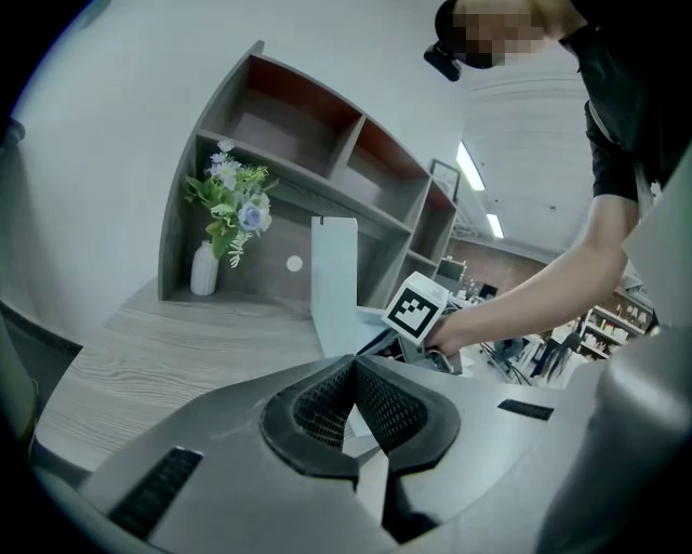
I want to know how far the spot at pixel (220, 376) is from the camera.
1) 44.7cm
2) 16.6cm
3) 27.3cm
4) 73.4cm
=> 2) 16.6cm
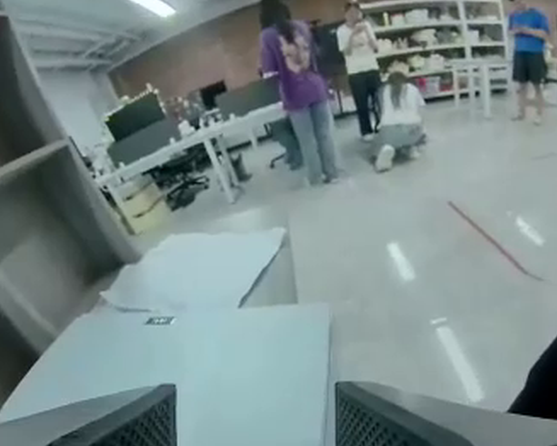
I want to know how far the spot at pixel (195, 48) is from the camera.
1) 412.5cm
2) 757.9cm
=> 1) 412.5cm
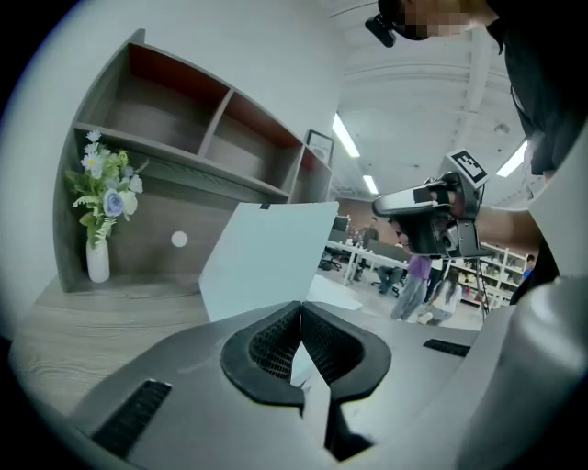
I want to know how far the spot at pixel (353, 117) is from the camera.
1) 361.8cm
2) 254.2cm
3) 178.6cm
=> 3) 178.6cm
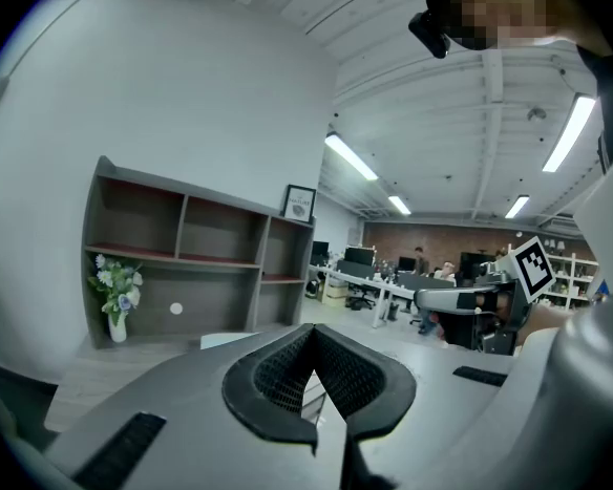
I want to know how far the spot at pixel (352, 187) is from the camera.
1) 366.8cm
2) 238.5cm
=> 1) 366.8cm
